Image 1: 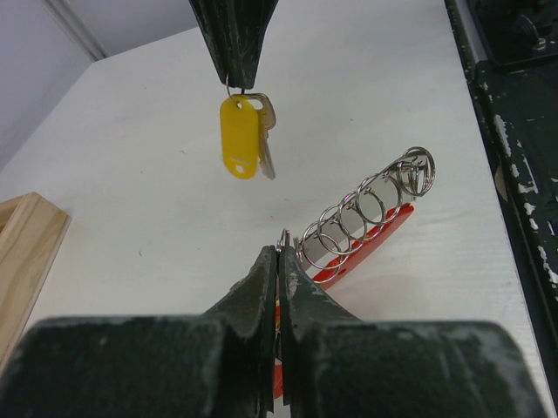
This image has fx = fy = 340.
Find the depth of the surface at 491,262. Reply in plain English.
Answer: Approximately 20.9 cm.
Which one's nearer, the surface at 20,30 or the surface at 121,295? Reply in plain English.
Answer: Going with the surface at 121,295.
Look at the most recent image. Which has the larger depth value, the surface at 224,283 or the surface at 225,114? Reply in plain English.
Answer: The surface at 224,283 is further.
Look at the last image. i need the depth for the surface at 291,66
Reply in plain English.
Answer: The depth is 43.7 cm.
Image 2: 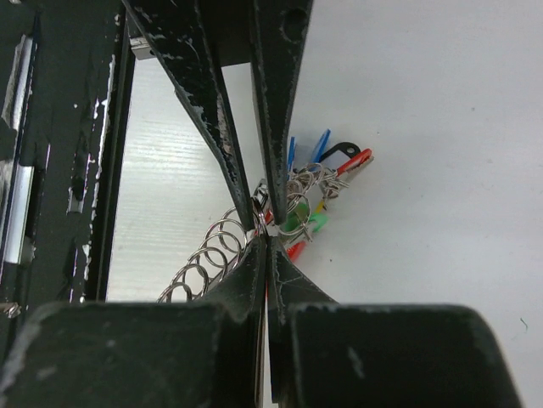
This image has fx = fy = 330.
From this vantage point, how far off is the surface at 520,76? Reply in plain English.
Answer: Somewhere near 26.5 cm.
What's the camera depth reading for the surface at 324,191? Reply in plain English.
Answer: Estimated at 24.1 cm.
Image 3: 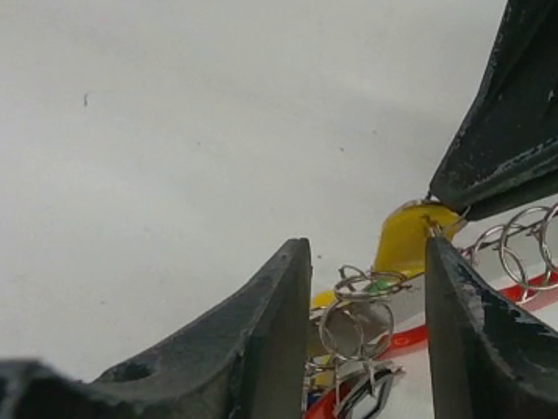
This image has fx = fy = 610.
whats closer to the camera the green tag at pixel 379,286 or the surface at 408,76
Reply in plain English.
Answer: The closer one is the green tag at pixel 379,286.
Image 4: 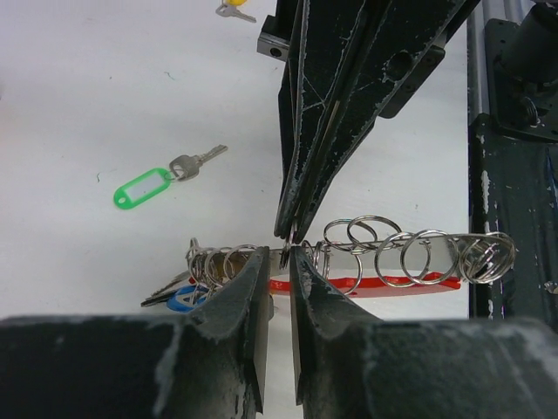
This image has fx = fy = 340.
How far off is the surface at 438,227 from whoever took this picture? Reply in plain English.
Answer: I'd say 27.6 cm.
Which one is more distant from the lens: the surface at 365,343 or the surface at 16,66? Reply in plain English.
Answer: That's the surface at 16,66.
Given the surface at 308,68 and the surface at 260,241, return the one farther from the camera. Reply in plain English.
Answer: The surface at 260,241 is deeper.
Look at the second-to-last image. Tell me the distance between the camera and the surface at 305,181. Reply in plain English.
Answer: It's about 29.6 cm away.
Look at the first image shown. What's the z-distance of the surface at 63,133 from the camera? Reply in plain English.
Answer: 57.0 cm or so.
